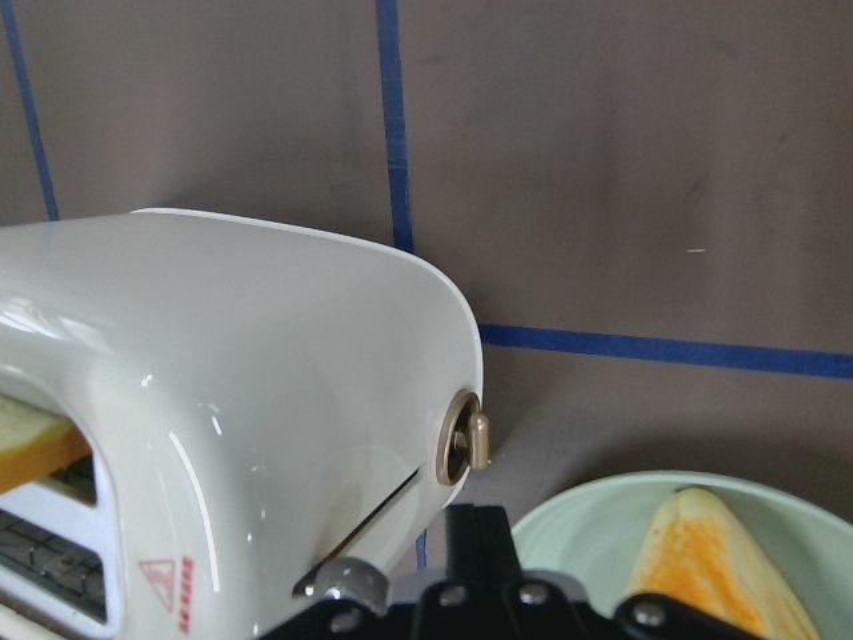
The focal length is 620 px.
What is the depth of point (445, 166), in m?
0.268
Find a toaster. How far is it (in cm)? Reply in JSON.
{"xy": [268, 383], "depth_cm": 15.7}
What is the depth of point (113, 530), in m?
0.166
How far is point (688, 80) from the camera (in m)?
0.220
